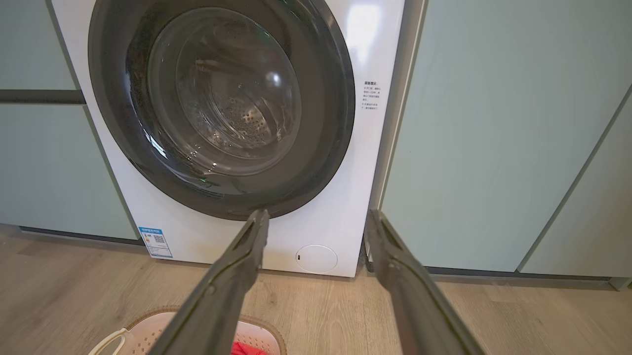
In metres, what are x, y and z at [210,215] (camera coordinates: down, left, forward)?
(0.091, 0.237, 0.557)

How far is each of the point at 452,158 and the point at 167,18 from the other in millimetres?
594

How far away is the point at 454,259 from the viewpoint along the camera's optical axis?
0.646 meters

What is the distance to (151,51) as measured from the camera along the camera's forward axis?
1.409 ft

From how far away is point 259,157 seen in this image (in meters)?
0.527

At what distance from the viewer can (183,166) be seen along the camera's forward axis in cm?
53.3

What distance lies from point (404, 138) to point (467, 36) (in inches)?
7.93

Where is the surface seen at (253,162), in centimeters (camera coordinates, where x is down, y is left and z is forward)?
(-2.9, 13.3, 53.2)

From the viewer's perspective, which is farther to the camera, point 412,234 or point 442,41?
point 412,234

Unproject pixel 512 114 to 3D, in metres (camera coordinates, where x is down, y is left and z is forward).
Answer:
(-0.120, -0.386, 0.461)

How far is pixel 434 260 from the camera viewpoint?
0.650 meters

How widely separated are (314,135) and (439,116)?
0.810ft

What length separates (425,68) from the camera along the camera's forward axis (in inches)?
16.96

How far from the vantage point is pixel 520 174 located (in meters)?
0.520

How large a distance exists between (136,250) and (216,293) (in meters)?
0.910

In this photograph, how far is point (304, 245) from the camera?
62.9 centimetres

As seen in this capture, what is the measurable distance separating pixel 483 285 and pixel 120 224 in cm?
105.8

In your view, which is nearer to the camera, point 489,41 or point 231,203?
point 489,41

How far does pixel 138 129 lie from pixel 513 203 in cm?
84.2

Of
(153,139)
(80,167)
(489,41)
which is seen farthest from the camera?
(80,167)

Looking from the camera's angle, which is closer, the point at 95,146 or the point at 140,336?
the point at 140,336

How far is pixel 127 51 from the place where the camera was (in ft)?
1.374

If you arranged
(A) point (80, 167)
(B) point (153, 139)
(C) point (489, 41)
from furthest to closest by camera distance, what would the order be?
(A) point (80, 167) > (B) point (153, 139) > (C) point (489, 41)
